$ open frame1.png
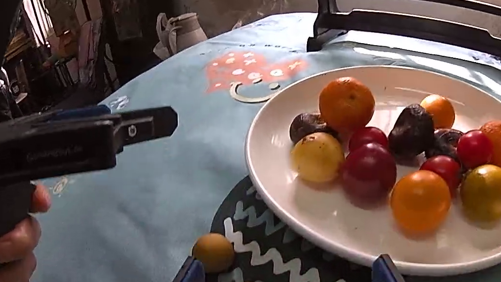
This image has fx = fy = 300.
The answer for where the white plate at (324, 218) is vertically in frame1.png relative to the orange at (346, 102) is down.
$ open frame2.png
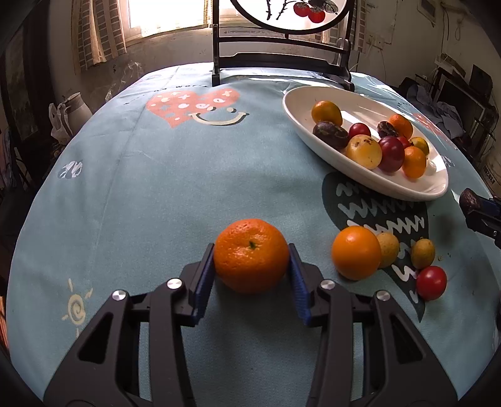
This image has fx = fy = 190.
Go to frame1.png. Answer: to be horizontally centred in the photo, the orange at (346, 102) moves left.
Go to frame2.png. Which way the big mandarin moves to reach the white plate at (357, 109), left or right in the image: right.
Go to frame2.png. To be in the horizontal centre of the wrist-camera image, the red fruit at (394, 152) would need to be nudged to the left.
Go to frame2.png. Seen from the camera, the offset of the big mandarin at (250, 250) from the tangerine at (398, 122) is 0.23m to the left, 0.15m down and 0.12m back.
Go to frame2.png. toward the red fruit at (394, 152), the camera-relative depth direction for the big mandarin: farther
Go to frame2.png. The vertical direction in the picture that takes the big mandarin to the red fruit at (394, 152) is up.
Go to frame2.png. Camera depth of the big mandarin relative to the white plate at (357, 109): closer.
